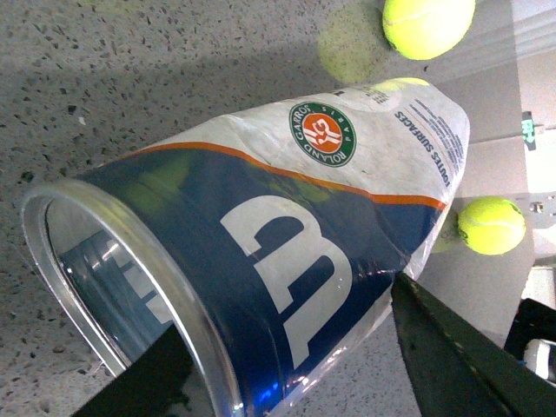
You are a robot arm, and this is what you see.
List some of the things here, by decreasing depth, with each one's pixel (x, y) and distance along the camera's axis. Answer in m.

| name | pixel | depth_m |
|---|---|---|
| yellow tennis ball | [490, 225] | 0.379 |
| yellow tennis ball | [426, 29] | 0.263 |

